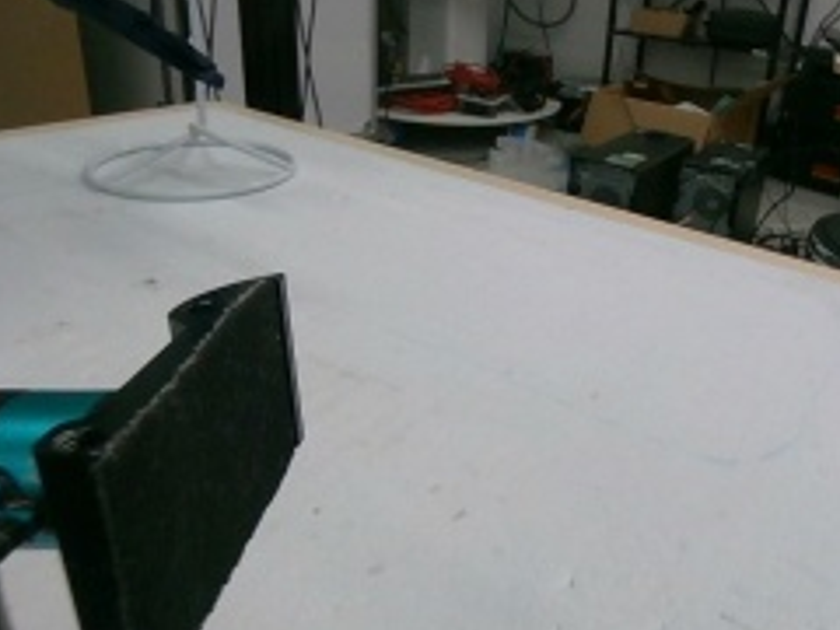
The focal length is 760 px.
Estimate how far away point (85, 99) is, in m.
1.888
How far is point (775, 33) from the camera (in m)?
2.847
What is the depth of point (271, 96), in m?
1.398
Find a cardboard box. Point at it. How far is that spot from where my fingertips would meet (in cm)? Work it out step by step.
Where the fingertips would meet: at (593, 326), depth ≈ 11.2 cm
Cardboard box: at (715, 117), depth ≈ 253.6 cm
Forward = object depth - fingertip depth = 253.6 - 11.2 = 242.4 cm
Right of the fingertips ≈ 59.9 cm
Down from the fingertips ≈ -55.4 cm
Distance = √(forward² + right² + down²) = √(242.4² + 59.9² + (-55.4)²) = 255.8 cm
